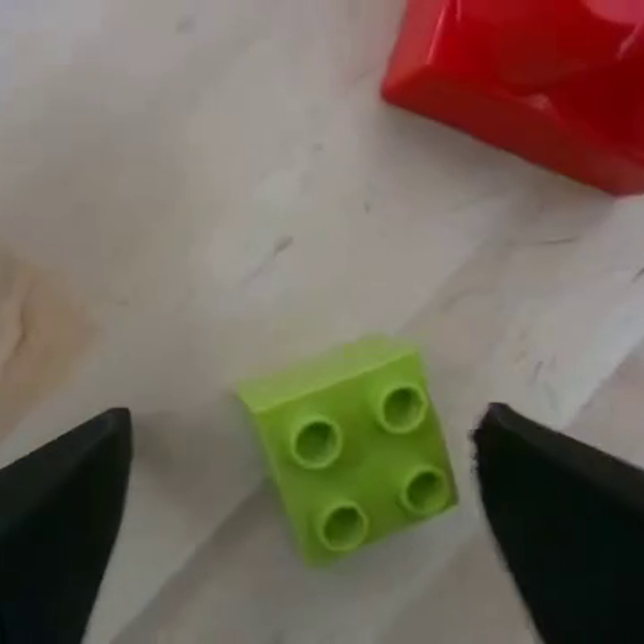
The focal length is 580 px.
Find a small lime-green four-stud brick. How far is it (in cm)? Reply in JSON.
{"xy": [353, 446], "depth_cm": 10.0}
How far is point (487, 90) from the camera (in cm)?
10.0
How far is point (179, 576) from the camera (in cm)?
11.8
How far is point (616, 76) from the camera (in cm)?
9.4
